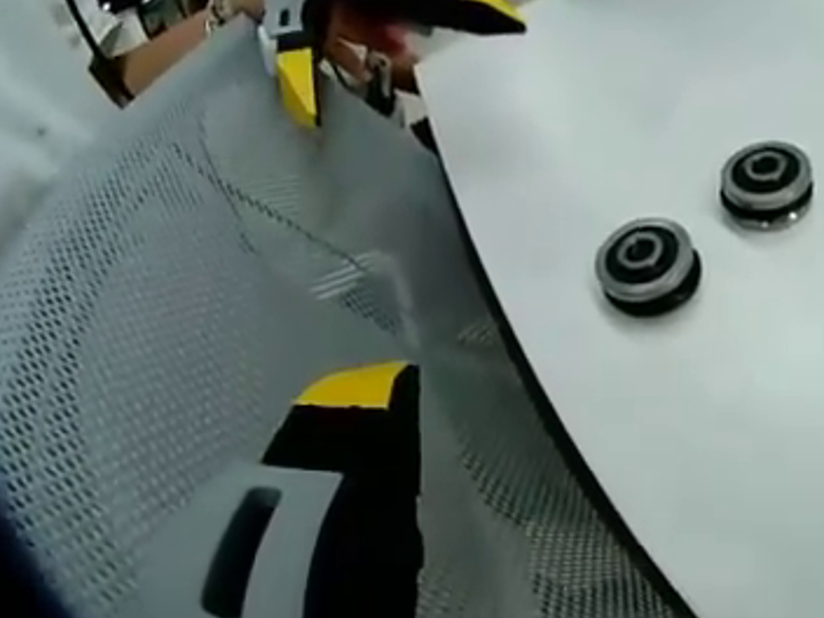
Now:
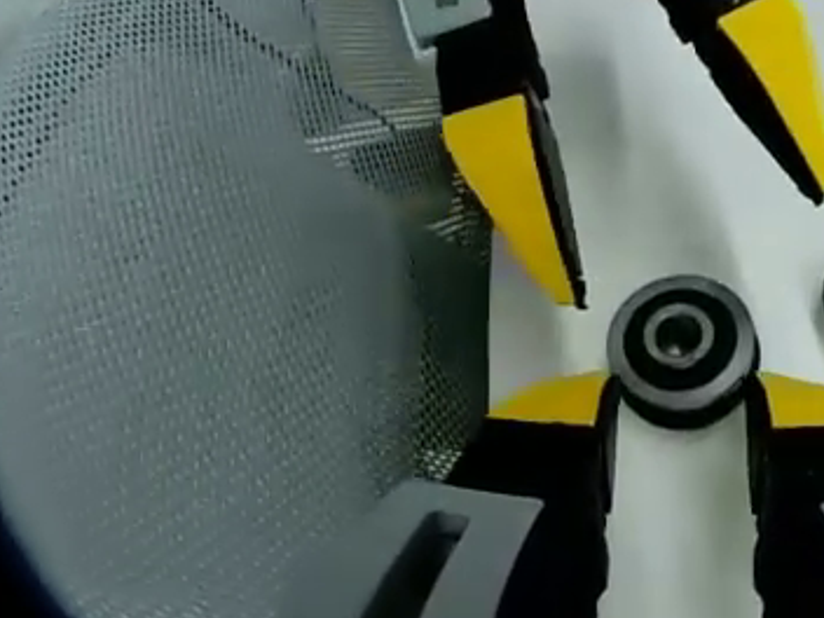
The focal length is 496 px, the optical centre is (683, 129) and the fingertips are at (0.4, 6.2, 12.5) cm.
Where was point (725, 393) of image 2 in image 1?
[683, 269]
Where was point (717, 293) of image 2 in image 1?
[654, 222]
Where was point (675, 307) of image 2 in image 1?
[634, 237]
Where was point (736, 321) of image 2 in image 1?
[674, 233]
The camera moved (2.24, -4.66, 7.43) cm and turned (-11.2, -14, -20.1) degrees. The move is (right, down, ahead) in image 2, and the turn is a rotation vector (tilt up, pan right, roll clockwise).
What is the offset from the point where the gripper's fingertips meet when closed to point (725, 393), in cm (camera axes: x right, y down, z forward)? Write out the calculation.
Same point in image 1: (683, 269)
Lens distortion: too large to triangulate
Depth ≈ 11.7 cm
Right of the camera ≈ 1.1 cm
Down from the camera ≈ 6.9 cm
From the fingertips = (right, down, depth) - fingertips = (1.1, 6.9, 11.7) - (0.4, 6.2, 12.5) = (0.7, 0.7, -0.8) cm
Would the fingertips close on that exact spot? yes
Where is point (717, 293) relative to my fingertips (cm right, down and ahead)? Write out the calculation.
Same point in image 1: (654, 222)
Lens distortion: small
Corrected for the turn = (654, 222) rotated by (11.2, 14, 20.1) degrees = (760, 132)
Shift in y = 132 - 293 = -161 px
Pixels from centre = 132 - 129 = 3 px
Depth = (focal length · move down - pixels from centre · move ahead) / shift = (496 · (-4.66) - 3 · 7.43) / (-161) = (-2311.36 - 22.29) / (-161) = -2333.65 / (-161) = 14.5 cm
Right of the camera ≈ 1.0 cm
Down from the camera ≈ 5.0 cm
From the fingertips = (right, down, depth) - fingertips = (1.0, 5.0, 14.5) - (0.4, 6.2, 12.5) = (0.6, -1.2, 2.0) cm
Would the fingertips close on that exact spot? no
